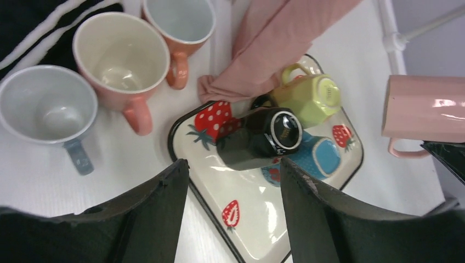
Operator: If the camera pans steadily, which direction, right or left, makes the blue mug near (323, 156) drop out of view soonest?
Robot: Left
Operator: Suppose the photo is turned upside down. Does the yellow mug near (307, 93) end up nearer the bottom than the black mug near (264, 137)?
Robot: Yes
